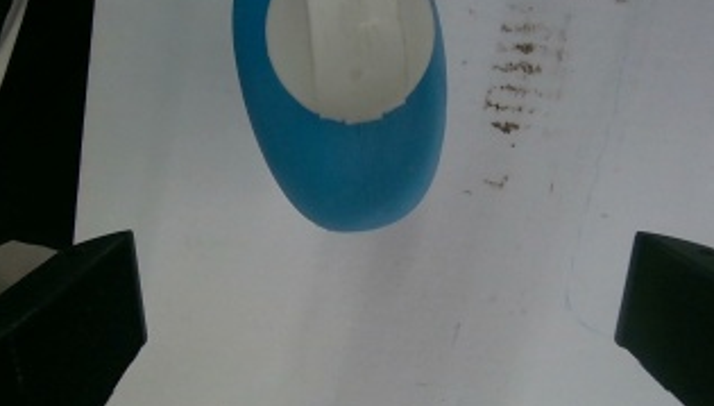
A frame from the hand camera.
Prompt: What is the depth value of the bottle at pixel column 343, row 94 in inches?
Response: Around 3.8 inches

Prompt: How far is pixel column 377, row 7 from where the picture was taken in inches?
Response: Around 3.5 inches

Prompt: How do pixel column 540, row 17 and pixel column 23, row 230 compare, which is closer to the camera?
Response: Pixel column 540, row 17

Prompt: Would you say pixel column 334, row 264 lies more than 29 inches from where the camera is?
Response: No

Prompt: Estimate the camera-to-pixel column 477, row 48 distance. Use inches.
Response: Around 11.2 inches

